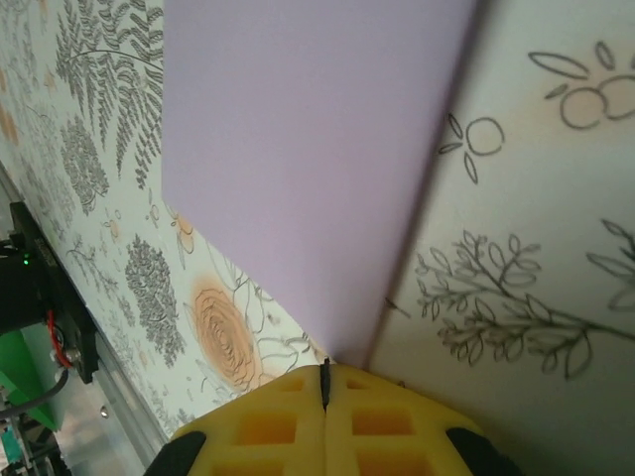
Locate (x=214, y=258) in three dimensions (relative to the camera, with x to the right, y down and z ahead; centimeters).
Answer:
(-3.4, 0.7, 12.6)

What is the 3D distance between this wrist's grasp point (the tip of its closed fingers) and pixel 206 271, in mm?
61

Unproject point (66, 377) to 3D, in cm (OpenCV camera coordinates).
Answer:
(-25.1, 13.8, 37.8)

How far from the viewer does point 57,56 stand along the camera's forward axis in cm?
19.5

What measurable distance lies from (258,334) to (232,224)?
0.03 metres

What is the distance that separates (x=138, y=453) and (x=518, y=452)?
0.929 ft

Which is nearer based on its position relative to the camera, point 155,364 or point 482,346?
point 482,346

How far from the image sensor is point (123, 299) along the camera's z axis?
211 millimetres

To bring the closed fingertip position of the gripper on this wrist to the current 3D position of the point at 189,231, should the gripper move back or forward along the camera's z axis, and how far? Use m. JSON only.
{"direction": "forward", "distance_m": 0.041}

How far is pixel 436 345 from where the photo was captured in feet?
0.24

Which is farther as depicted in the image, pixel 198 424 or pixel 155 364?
pixel 155 364

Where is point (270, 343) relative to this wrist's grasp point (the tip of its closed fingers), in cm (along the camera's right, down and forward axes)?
(-1.6, -0.4, 2.1)

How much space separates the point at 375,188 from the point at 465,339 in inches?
1.26

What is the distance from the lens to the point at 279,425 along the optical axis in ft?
0.23

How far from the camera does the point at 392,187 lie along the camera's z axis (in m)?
0.07

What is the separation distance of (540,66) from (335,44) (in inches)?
1.50

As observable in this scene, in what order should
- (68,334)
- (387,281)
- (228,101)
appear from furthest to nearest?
(68,334) → (228,101) → (387,281)

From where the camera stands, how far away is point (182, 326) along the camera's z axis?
6.27 inches

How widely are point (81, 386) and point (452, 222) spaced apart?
1.361 ft

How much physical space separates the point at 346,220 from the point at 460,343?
0.03 meters

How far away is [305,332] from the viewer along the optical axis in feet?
0.33

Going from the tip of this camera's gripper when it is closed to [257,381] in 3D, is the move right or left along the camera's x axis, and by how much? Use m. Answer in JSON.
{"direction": "left", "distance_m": 0.022}

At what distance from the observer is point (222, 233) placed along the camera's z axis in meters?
0.12

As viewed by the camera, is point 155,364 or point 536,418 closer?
point 536,418

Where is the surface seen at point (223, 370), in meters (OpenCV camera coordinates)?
(-0.035, 0.048, 0.141)

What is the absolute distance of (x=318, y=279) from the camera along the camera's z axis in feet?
0.30

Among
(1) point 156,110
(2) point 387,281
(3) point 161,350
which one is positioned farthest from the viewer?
(3) point 161,350
